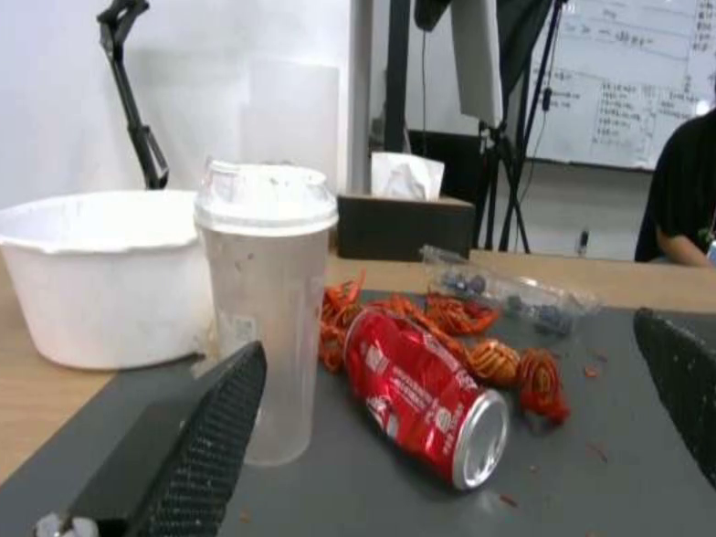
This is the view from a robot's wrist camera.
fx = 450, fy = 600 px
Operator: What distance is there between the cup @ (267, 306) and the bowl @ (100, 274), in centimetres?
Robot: 18.7 cm.
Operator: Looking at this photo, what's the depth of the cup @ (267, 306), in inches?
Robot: 10.3 in.
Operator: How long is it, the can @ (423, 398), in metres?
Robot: 0.143 m.
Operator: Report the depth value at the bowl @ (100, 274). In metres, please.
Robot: 0.352 m.
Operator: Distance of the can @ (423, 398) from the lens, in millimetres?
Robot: 303 mm.
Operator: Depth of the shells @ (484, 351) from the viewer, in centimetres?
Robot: 41.4 cm.
